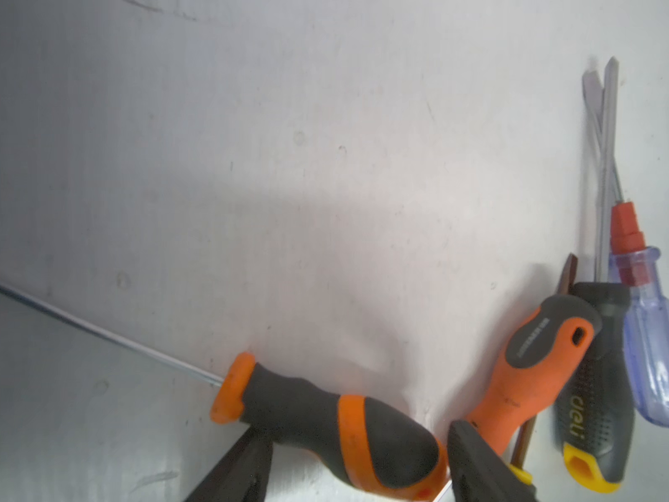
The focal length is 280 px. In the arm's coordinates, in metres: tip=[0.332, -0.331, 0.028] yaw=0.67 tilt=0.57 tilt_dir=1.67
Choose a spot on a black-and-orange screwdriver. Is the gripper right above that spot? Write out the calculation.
Black-and-orange screwdriver: at (302, 404)
Spot straight below the gripper: (342, 425)
Error right in the picture ≈ -0.015 m
Error up in the picture ≈ 0.012 m
Picture right, in the arm's axes = (cos(yaw), sin(yaw)) = (cos(0.67), sin(0.67)) = (0.784, 0.621)
Picture up, in the arm's axes = (-sin(yaw), cos(yaw)) = (-0.621, 0.784)
Move = error right · picture right + error up · picture up = -0.015 · (0.784, 0.621) + 0.012 · (-0.621, 0.784) = (-0.019, 0.000) m
Goal = tip + move = (0.332, -0.331) + (-0.019, 0.000) = (0.313, -0.331) m
Length of the move = √((-0.019)² + 0.000²) = 0.019 m
Lined up (within 0.02 m)? 0.019 < 0.02, so yes
